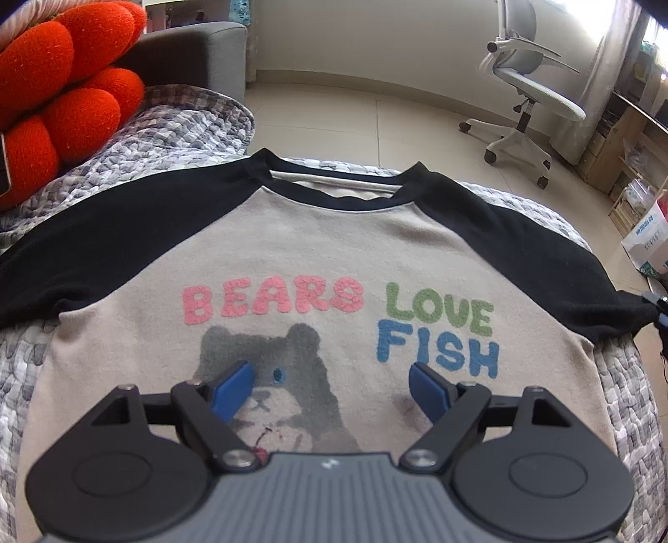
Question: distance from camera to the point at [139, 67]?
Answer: The range from the camera to the point at [139, 67] is 36.8cm.

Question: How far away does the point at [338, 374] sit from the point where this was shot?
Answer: Judging by eye, the point at [338, 374] is 16.2cm from the camera.

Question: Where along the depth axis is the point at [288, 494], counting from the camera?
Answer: From the viewpoint of this photo, the point at [288, 494] is 5.0cm away.

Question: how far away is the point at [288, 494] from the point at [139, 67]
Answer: The Euclidean distance from the point at [139, 67] to the point at [288, 494] measures 63.7cm.

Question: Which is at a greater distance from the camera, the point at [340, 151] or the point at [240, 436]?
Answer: Between the point at [340, 151] and the point at [240, 436], the one lying at greater depth is the point at [340, 151].

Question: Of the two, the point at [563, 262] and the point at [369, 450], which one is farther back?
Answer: Of the point at [563, 262] and the point at [369, 450], the one farther from the camera is the point at [563, 262].

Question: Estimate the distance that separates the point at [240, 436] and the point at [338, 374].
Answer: Measured point to point, the point at [240, 436] and the point at [338, 374] are 6.0cm apart.

